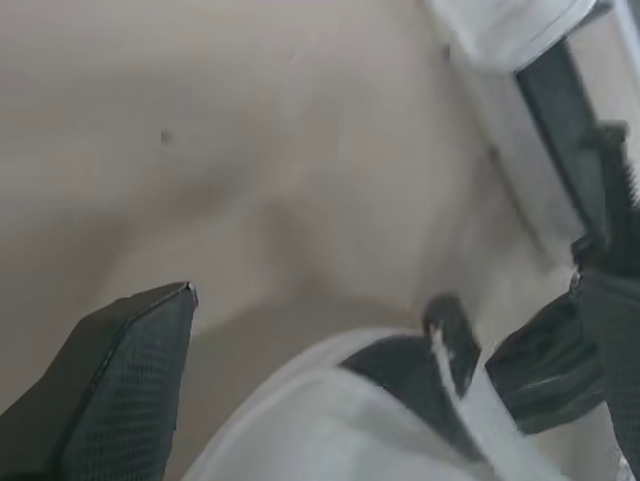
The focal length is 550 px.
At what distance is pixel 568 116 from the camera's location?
9.48 inches

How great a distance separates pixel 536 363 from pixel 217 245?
101 millimetres

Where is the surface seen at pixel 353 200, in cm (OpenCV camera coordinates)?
(1.1, -1.3, 18.3)

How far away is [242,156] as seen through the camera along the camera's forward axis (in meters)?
0.155

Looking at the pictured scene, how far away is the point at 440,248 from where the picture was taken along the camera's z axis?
214 mm

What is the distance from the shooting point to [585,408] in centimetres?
16.1

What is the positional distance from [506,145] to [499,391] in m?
0.130

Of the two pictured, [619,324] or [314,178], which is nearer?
[619,324]

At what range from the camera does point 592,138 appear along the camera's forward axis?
0.178 meters

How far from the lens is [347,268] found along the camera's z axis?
173 mm

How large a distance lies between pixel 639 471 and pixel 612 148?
127mm

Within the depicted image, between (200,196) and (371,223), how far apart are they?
6.7cm

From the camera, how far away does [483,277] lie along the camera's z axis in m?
0.232

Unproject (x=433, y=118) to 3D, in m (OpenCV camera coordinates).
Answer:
(0.049, -0.052, 0.236)

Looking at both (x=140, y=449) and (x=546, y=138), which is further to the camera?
(x=546, y=138)

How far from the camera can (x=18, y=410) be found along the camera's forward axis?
0.063 m

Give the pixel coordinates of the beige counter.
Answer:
[77, 96]

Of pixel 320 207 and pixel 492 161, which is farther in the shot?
pixel 492 161
